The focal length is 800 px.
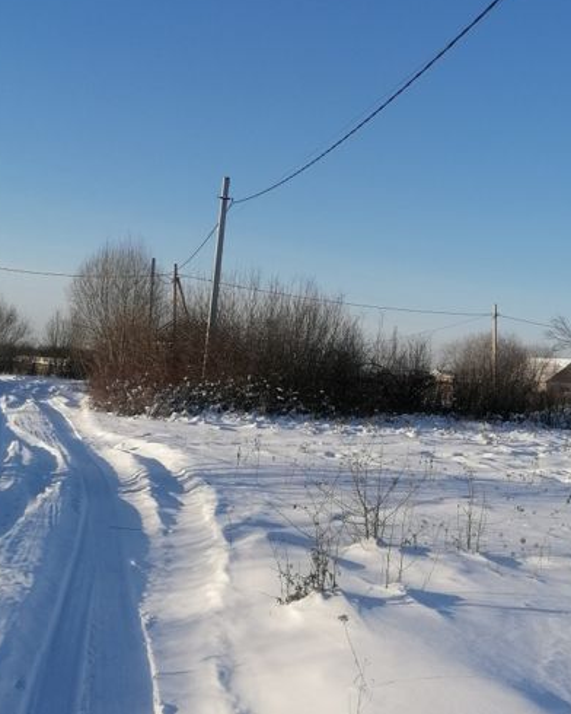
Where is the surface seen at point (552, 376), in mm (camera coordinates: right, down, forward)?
(11410, 821, 33826)

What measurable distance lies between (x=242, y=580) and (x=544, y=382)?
2745 cm

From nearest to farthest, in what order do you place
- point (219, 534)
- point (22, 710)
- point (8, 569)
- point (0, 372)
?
point (22, 710), point (8, 569), point (219, 534), point (0, 372)

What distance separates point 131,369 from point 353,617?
23295mm

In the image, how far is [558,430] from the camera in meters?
27.2

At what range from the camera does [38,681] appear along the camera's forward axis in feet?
15.8

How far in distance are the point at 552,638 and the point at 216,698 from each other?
2.02 meters

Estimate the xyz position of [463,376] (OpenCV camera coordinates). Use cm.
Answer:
(675, 72, 3007)

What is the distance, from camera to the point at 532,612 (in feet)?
17.5

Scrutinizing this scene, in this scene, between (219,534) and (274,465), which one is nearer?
(219,534)

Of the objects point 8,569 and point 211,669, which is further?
point 8,569

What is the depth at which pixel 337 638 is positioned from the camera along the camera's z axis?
511 centimetres

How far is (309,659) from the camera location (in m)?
4.95

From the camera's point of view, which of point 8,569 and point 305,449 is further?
point 305,449

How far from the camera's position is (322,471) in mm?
13585

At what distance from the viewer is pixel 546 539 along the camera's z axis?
7850 millimetres

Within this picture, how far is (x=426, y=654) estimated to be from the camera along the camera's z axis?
4.60 metres

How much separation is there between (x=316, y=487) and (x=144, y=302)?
916 inches

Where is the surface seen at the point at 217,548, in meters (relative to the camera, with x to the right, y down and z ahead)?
(-0.67, 1.90, 8.17)

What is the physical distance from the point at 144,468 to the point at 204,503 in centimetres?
393

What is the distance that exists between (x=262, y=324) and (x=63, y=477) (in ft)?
51.5

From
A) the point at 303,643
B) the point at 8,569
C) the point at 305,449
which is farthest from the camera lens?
the point at 305,449

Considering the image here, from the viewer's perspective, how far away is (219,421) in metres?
23.7
